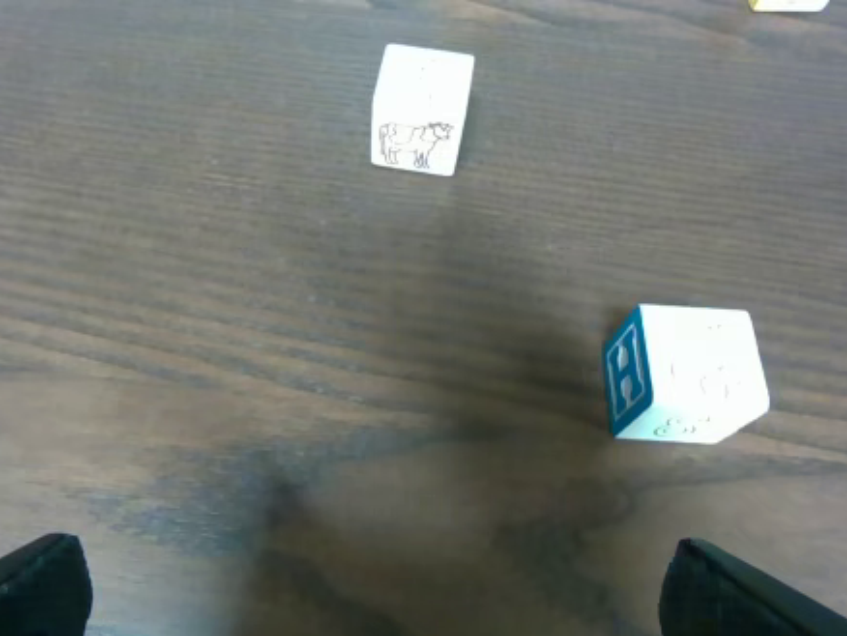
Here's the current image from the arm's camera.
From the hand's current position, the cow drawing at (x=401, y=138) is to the right.
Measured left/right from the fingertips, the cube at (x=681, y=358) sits 8.3 cm to the right.
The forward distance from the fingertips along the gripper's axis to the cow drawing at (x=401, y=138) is 15.3 cm.
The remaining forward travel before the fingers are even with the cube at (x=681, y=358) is 7.7 cm.
